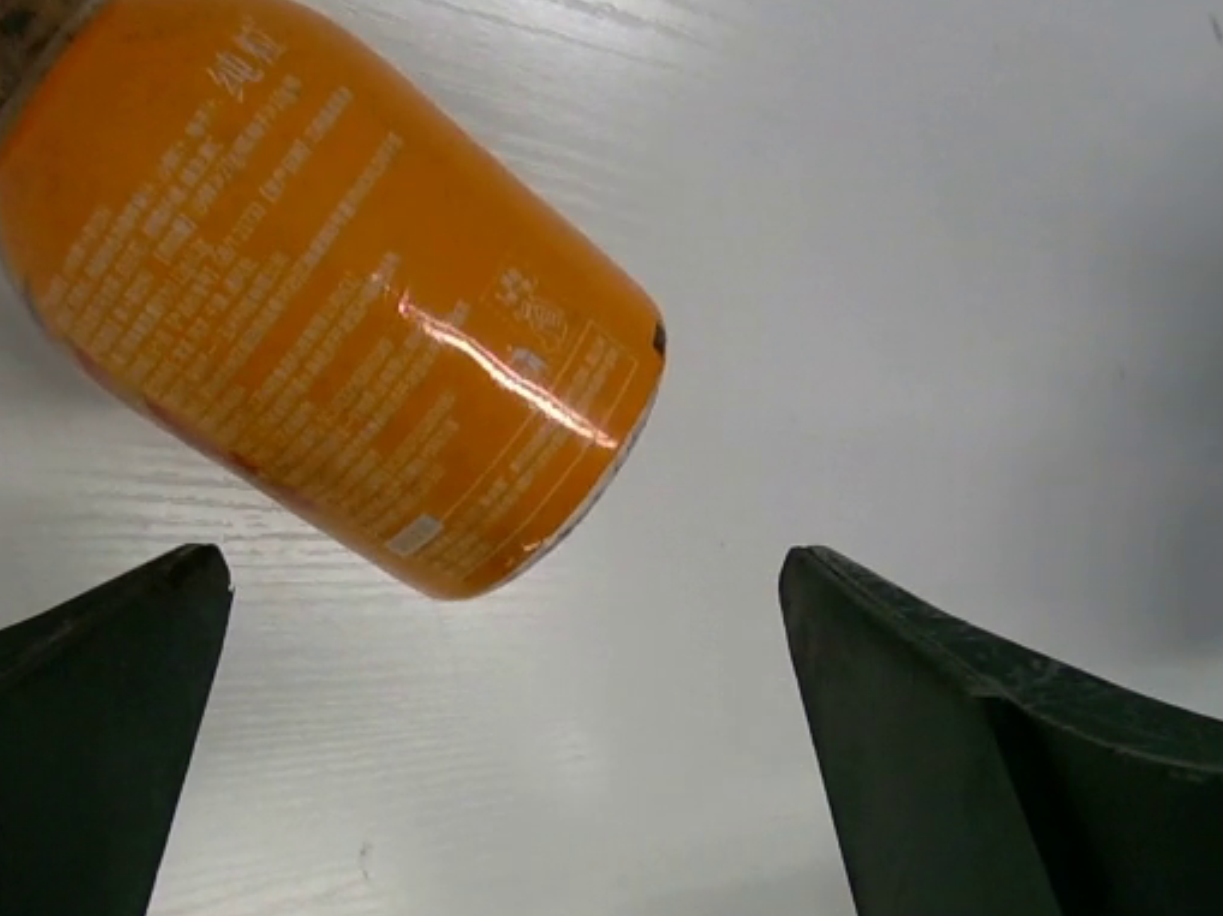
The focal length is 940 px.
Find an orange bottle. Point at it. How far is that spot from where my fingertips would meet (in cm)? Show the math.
Where the fingertips would meet: at (500, 563), depth: about 14.9 cm
Orange bottle: at (294, 304), depth: about 11.6 cm
Forward = object depth - fingertip depth = 11.6 - 14.9 = -3.3 cm
Right of the fingertips: about -2.4 cm
Down from the fingertips: about -3.6 cm
Total distance = sqrt(forward^2 + right^2 + down^2) = sqrt((-3.3)^2 + (-2.4)^2 + (-3.6)^2) = 5.4 cm
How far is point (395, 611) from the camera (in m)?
0.22
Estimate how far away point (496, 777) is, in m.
0.26
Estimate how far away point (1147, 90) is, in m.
0.27
